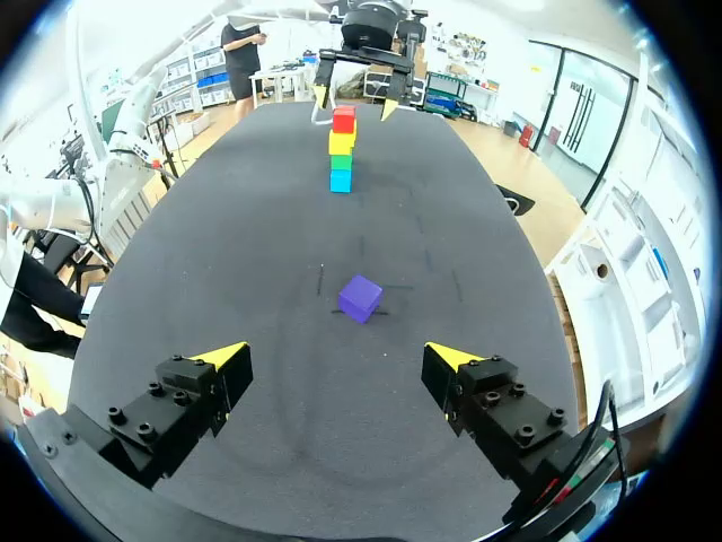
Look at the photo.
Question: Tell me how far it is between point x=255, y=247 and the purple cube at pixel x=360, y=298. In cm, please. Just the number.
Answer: 15.5

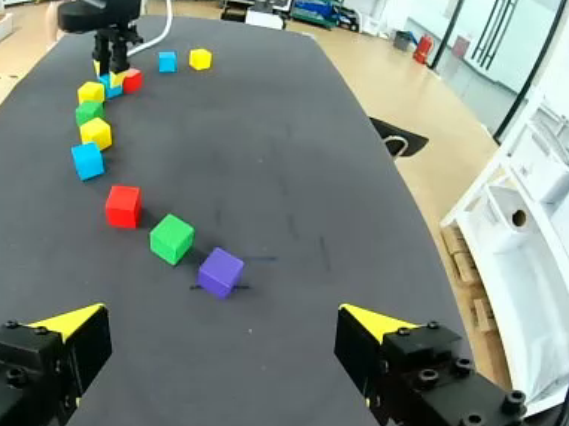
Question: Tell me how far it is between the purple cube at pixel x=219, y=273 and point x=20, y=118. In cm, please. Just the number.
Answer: 41.1

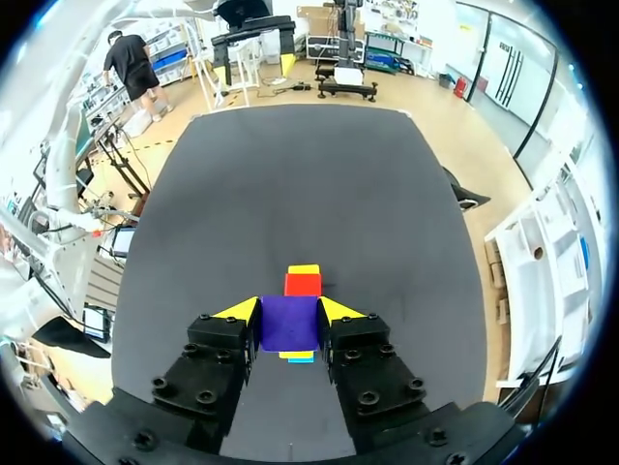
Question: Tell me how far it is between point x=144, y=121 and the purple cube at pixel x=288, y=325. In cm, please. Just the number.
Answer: 336.8

